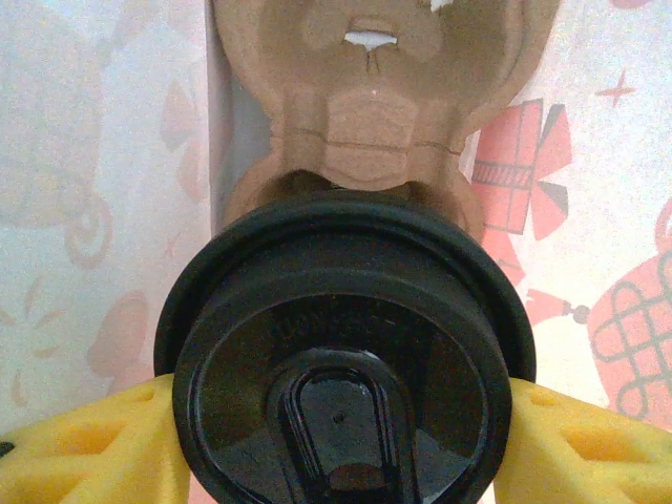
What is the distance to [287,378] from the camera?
81 mm

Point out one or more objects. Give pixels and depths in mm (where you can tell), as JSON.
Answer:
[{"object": "takeout coffee", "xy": [341, 356], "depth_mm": 78}, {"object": "brown cardboard cup carrier", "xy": [366, 116]}]

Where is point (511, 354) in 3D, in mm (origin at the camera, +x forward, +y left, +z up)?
(94, -41, -24)

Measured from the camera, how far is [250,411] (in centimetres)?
8.4

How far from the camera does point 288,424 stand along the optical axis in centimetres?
8.4

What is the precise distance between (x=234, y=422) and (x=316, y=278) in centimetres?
3.7

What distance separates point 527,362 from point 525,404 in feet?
0.06

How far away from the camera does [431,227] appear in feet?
0.28

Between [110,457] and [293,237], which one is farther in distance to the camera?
[293,237]

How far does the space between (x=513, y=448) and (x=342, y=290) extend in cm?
4.5

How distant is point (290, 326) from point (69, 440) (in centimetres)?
4.2

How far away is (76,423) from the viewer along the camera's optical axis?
7.1 cm

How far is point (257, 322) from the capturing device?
0.08m

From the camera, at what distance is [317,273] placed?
73mm

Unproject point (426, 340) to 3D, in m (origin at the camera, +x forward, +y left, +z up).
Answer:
(0.078, -0.017, -0.017)

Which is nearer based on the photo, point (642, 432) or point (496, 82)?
point (642, 432)

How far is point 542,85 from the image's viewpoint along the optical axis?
128 millimetres

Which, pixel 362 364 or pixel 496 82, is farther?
pixel 496 82
